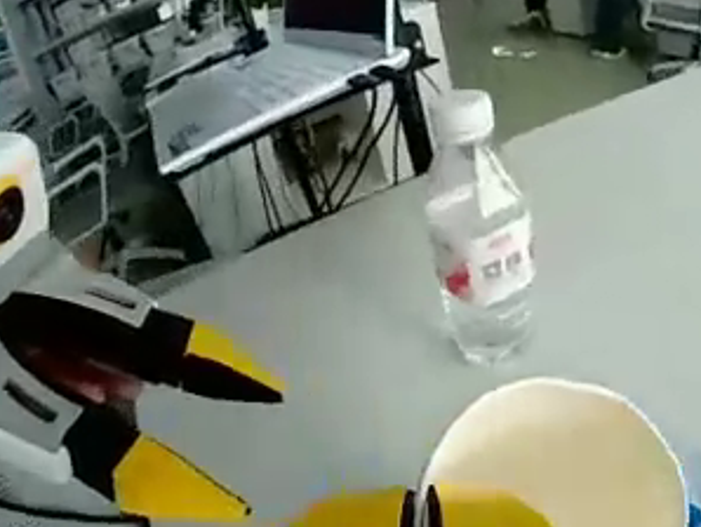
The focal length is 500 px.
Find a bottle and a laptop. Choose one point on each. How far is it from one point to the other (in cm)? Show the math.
Bottle: pixel (473, 208), depth ≈ 25.0 cm
Laptop: pixel (332, 36), depth ≈ 53.8 cm
Gap in the image plane ≈ 26.7 cm
Depth gap = 53.8 − 25.0 = 28.8 cm
Straight-line distance = √(gap in the image plane² + depth gap²) = √(26.7² + 28.8²) = 39.3 cm
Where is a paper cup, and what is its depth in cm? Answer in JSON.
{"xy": [563, 443], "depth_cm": 11.9}
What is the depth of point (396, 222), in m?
0.494
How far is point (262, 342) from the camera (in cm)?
38.6
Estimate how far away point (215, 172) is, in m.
1.735
